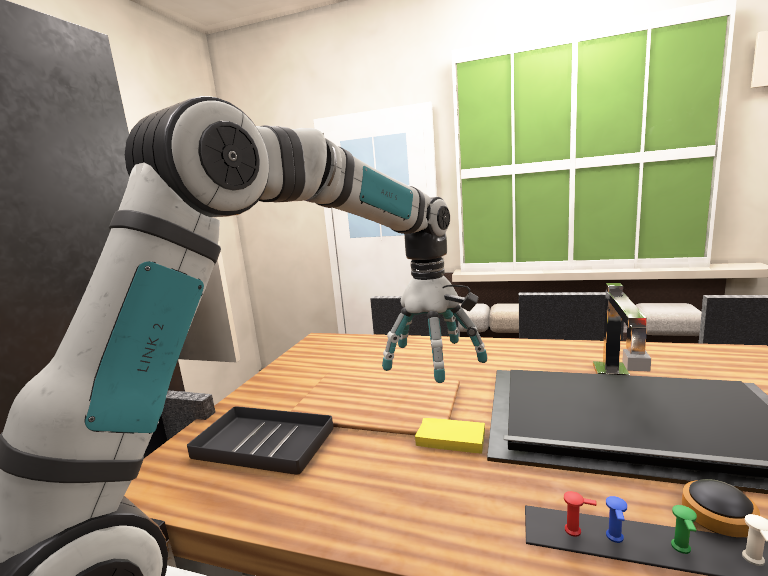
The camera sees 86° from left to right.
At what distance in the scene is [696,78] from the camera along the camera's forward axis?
227.7 cm

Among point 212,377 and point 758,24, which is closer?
point 758,24

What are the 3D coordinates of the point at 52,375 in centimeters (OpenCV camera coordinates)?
(-24.1, 6.4, 30.0)

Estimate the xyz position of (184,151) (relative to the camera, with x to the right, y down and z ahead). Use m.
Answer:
(-0.159, -0.109, 0.329)

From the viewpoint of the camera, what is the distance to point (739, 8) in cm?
221.6

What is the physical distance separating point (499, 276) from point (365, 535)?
7.082 ft

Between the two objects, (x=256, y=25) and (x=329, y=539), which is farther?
(x=256, y=25)

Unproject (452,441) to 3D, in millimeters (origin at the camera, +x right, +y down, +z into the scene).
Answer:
(184, 412, 1107)

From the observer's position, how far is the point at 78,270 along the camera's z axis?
1175mm

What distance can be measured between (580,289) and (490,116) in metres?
1.291

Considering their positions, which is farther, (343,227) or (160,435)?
(343,227)

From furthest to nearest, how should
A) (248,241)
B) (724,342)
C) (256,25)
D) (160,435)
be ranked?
(248,241)
(256,25)
(724,342)
(160,435)

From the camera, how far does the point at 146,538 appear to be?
0.321 metres

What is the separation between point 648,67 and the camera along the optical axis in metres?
2.318

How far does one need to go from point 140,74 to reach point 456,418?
282.3 cm

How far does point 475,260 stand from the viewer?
113.72 inches

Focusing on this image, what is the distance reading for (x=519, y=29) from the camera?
8.336ft

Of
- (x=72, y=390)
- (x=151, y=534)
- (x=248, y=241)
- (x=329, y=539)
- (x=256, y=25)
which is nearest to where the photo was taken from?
(x=72, y=390)

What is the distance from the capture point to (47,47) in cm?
110.2

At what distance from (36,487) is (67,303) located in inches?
42.75

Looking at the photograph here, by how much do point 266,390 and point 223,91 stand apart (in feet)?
8.797

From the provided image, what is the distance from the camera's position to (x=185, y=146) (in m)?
0.329

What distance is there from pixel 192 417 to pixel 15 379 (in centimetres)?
50.6
